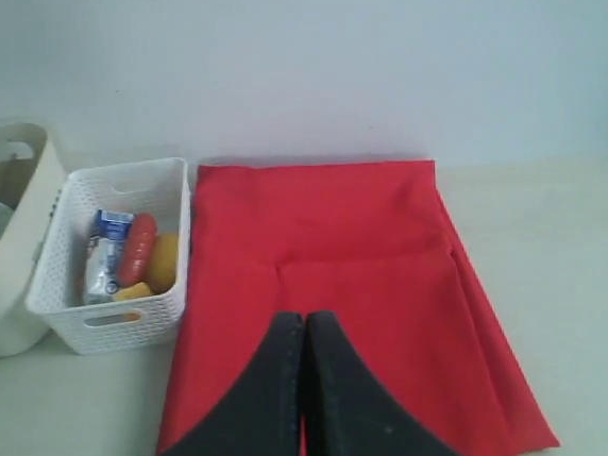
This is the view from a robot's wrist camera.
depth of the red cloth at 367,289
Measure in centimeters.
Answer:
approx. 57.5 cm
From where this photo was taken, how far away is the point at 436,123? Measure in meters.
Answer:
approx. 0.661 m
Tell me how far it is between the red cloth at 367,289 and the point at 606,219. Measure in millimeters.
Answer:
approx. 307 mm
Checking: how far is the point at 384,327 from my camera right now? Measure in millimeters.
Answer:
approx. 541 mm
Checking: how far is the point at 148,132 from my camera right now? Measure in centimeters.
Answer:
approx. 65.5 cm
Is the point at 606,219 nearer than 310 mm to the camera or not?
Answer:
no
